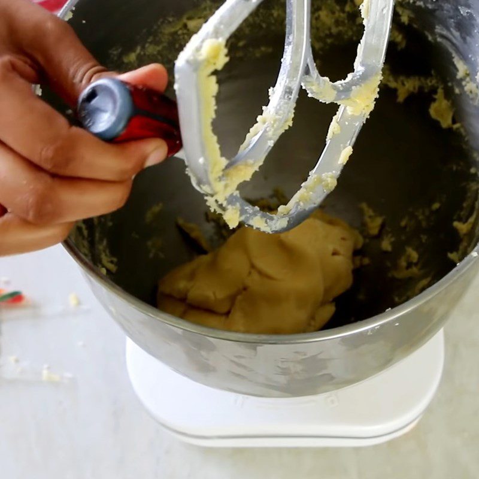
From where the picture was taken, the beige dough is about 665 millimetres away.
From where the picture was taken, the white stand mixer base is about 612 millimetres away.
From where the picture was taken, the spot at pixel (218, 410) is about 621 millimetres away.
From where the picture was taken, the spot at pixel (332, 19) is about 685 millimetres away.
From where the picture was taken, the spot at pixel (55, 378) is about 675 millimetres away.
